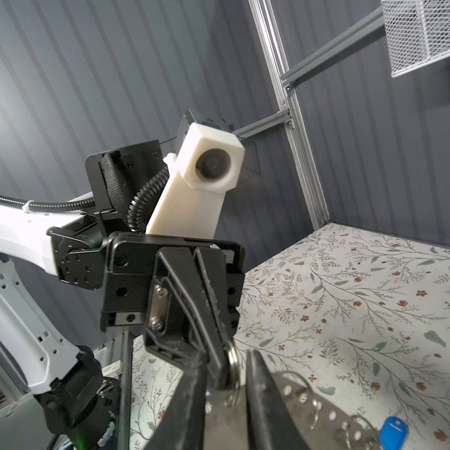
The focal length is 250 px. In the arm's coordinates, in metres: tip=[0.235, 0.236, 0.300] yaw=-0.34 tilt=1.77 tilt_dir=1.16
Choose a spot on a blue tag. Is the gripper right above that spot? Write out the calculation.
Blue tag: at (394, 432)
Going straight down, the gripper lands: below the picture
Gap right in the picture ~ 0.112 m
Gap up in the picture ~ 0.149 m
Picture right, in the arm's axes = (cos(yaw), sin(yaw)) = (cos(-0.34), sin(-0.34)) = (0.943, -0.333)
Picture up, in the arm's axes = (-sin(yaw), cos(yaw)) = (0.333, 0.943)
Move = gap right * picture right + gap up * picture up = 0.112 * (0.943, -0.333) + 0.149 * (0.333, 0.943) = (0.155, 0.103) m
Goal = tip + move = (0.235, 0.236) + (0.155, 0.103) = (0.390, 0.339) m
Distance to move = sqrt(0.155**2 + 0.103**2) = 0.186 m
Lined up (within 0.02 m)? 0.186 >= 0.02, so no
